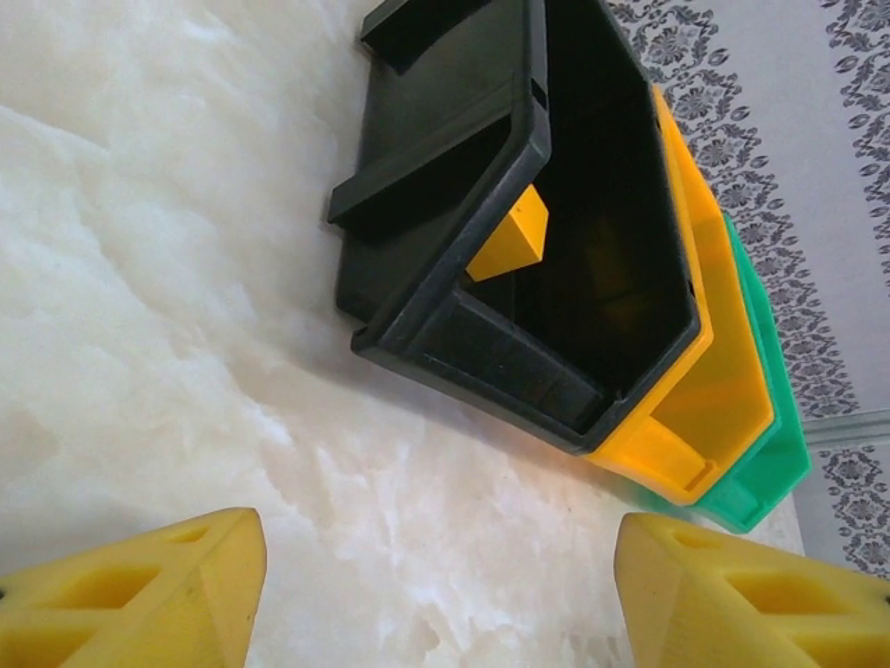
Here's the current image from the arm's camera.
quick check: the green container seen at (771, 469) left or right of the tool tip Right.
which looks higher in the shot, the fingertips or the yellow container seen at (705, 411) The yellow container seen at (705, 411).
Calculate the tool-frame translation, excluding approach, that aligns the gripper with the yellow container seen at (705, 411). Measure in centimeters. Right by 14.6 centimeters, down by 9.5 centimeters.
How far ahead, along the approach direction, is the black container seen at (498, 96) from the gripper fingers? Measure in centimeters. 8.0 centimeters.
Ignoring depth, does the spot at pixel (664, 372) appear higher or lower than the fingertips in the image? Higher.
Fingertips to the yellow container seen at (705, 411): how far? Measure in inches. 10.0 inches.
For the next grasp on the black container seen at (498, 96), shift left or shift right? Right.
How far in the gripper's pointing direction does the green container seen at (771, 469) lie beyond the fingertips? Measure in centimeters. 23.0 centimeters.
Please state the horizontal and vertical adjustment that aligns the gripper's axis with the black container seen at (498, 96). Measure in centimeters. Right by 1.4 centimeters, up by 6.6 centimeters.
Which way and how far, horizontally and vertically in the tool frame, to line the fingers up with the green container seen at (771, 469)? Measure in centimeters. Right by 23.0 centimeters, down by 17.4 centimeters.
